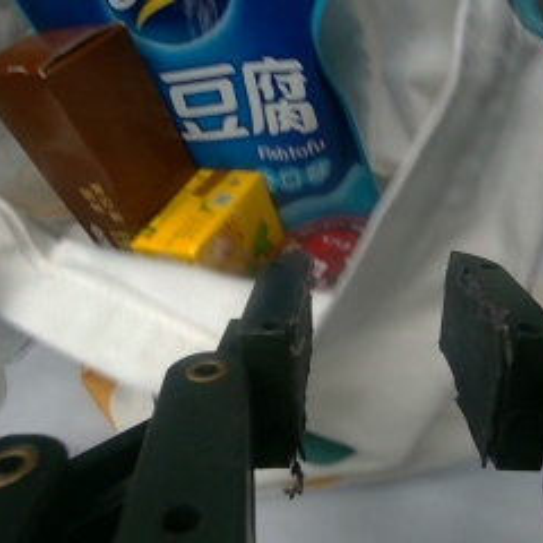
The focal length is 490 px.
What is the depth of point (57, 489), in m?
0.052
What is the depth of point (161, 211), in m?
0.252
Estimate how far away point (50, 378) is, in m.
0.332
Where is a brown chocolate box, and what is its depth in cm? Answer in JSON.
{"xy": [64, 84], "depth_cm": 20.4}
